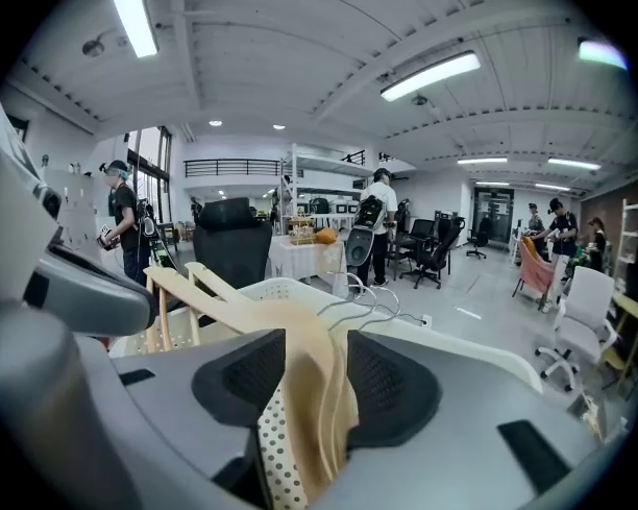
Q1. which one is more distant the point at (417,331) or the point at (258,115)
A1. the point at (258,115)

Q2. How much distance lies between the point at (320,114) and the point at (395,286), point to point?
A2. 3.00 m

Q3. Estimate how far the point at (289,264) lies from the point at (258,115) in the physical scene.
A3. 2.82 m

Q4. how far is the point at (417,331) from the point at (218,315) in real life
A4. 0.21 m

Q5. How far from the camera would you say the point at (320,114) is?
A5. 2.12 m

